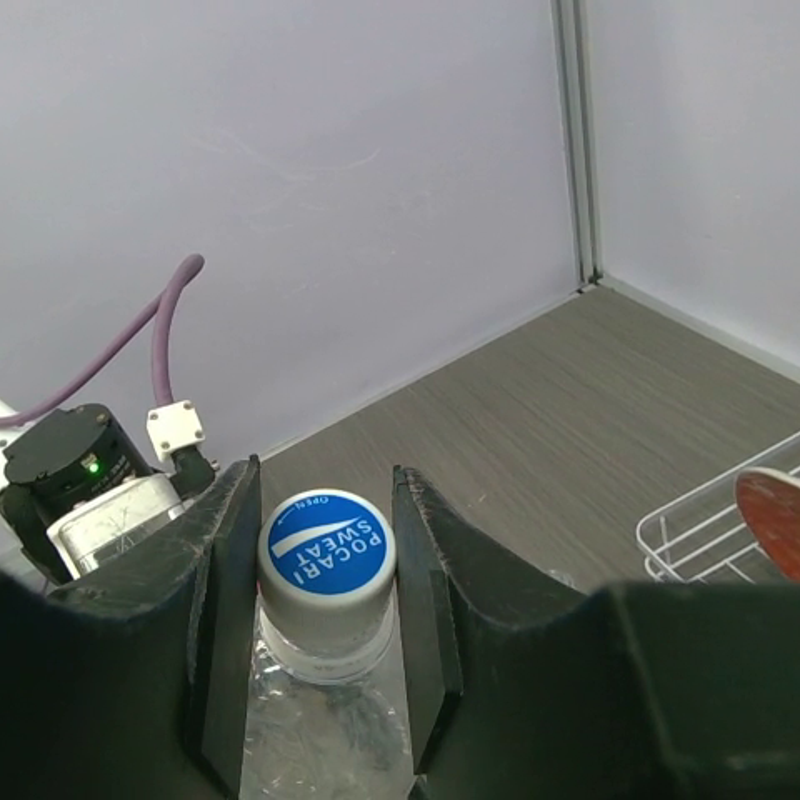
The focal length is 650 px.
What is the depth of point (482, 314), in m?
1.01
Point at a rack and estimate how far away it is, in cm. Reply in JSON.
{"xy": [694, 540], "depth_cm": 61.3}
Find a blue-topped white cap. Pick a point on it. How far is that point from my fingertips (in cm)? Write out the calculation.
Where the fingertips would meet: pixel (330, 478), depth ~ 14.9 cm
Blue-topped white cap: pixel (327, 542), depth ~ 13.2 cm
Ahead = object depth - fingertip depth = 13.2 - 14.9 = -1.7 cm
Right of the fingertips ~ 0.0 cm
Down from the fingertips ~ 1.1 cm
Total distance = sqrt(ahead**2 + right**2 + down**2) = sqrt((-1.7)**2 + 0.0**2 + 1.1**2) = 2.0 cm
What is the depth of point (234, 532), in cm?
10.4
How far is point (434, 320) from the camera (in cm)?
97.8
